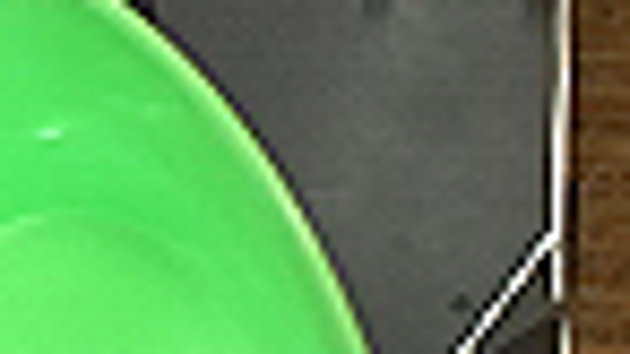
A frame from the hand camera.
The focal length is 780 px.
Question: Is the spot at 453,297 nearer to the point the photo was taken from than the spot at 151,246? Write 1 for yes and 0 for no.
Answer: 0

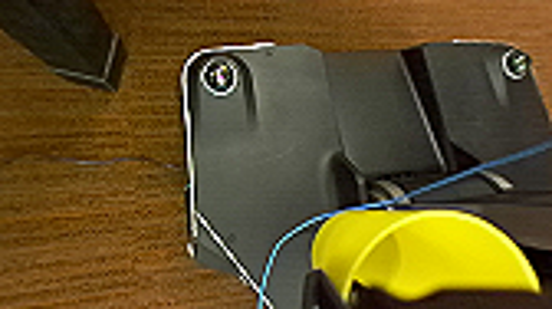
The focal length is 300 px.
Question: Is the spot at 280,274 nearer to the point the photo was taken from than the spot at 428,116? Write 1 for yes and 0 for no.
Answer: 1

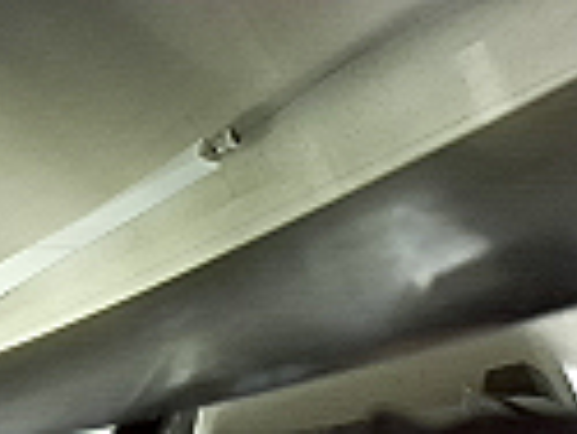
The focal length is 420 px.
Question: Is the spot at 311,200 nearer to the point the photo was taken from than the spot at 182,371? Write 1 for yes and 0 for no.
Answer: 0

